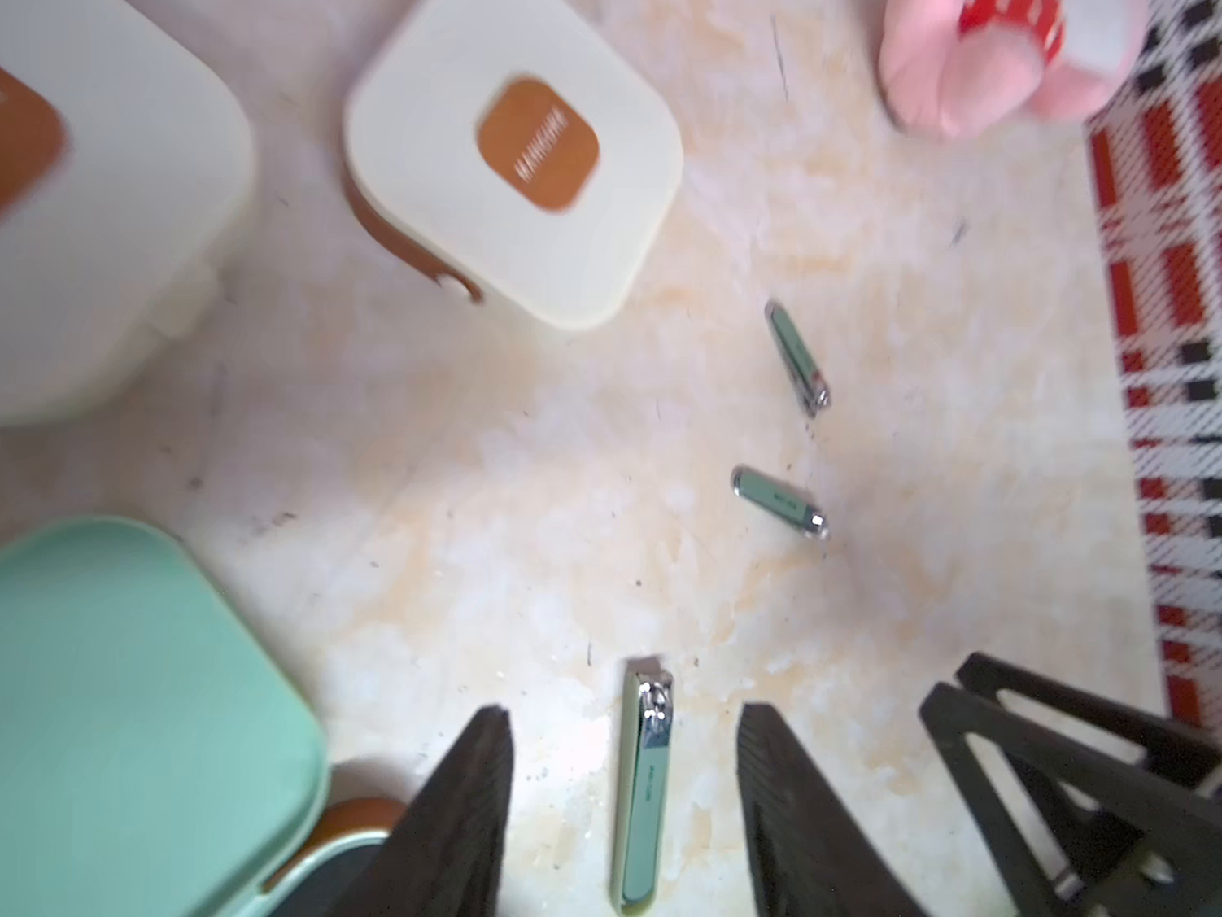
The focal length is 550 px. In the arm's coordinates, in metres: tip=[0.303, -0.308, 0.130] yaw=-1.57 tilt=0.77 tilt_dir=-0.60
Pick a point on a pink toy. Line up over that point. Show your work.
Pink toy: at (965, 54)
Where the gripper would land: (463, 620)
Gap right in the image: about 0.224 m
Gap up in the image: about 0.249 m
Image right, in the arm's axes = (cos(yaw), sin(yaw)) = (cos(-1.57), sin(-1.57)) = (0.001, -1.000)
Image up, in the arm's axes = (-sin(yaw), cos(yaw)) = (1.000, 0.001)
Move = gap right * image right + gap up * image up = 0.224 * (0.001, -1.000) + 0.249 * (1.000, 0.001) = (0.249, -0.224) m
Goal = tip + move = (0.303, -0.308) + (0.249, -0.224) = (0.552, -0.532) m
Distance to move = sqrt(0.249^2 + (-0.224)^2) = 0.335 m
Lined up before moving (within 0.02 m)? 0.335 >= 0.02, so no
